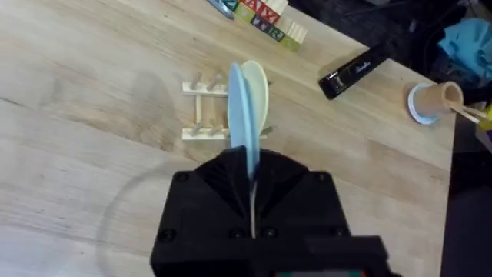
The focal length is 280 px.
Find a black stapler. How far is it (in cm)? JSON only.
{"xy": [355, 68], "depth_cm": 45.0}
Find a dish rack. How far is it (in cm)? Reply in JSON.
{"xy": [198, 109], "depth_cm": 40.9}
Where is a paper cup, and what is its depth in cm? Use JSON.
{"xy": [435, 100], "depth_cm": 51.1}
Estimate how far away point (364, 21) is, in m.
1.669
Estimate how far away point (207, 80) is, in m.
0.429
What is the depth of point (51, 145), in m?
0.347
